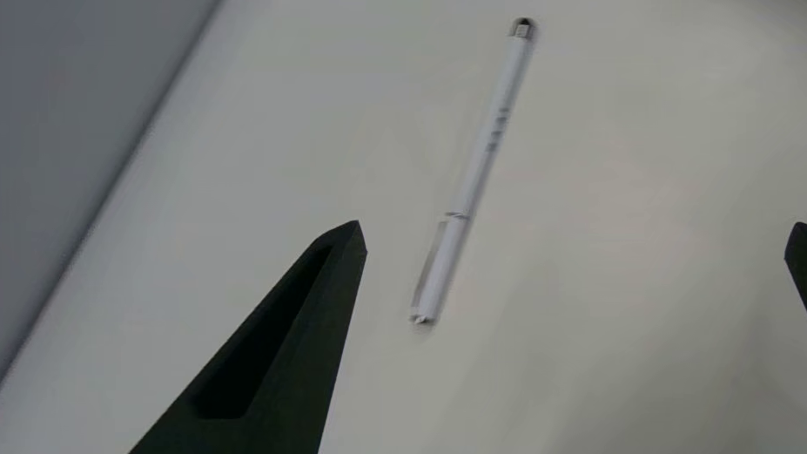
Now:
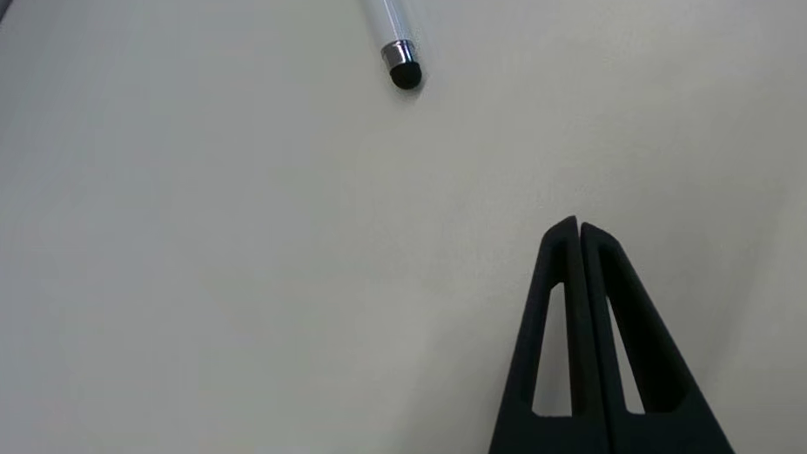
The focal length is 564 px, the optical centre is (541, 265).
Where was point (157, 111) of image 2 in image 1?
[257, 108]
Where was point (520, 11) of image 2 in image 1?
[466, 46]
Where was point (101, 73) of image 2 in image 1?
[230, 87]
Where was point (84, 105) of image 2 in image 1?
[220, 106]
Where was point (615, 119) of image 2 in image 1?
[518, 111]
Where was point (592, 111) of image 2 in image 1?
[505, 106]
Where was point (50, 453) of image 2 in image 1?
[186, 302]
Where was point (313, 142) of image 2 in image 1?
[341, 126]
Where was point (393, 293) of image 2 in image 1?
[379, 215]
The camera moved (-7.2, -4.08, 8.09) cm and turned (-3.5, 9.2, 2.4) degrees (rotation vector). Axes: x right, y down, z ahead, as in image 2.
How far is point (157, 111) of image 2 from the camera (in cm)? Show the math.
Same point in image 1: (257, 108)
Lens distortion: small
Without the rotation = (257, 108) rotated by (3.5, -9.2, -2.4) degrees = (117, 67)
Disparity in y = 67 − 111 = -44 px
Pixels from centre = 67 − 265 = -198 px
Depth = (focal length × move down − pixels from centre × move ahead) / disparity = (564 × (-4.08) − (-198) × 8.09) / (-44) = (-2301.12 − (-1601.82)) / (-44) = -699.3 / (-44) = 15.9 cm
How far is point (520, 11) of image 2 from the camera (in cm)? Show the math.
Same point in image 1: (466, 46)
Lens distortion: small
Without the rotation = (466, 46) rotated by (3.5, -9.2, -2.4) degrees = (357, 2)
Disparity in x = 357 − 520 = -163 px
Pixels from centre = 357 − 541 = -184 px
Depth = (focal length × move right − pixels from centre × move ahead) / disparity = (564 × (-7.2) − (-184) × 8.09) / (-163) = (-4060.8 − (-1488.56)) / (-163) = -2572.24 / (-163) = 15.8 cm
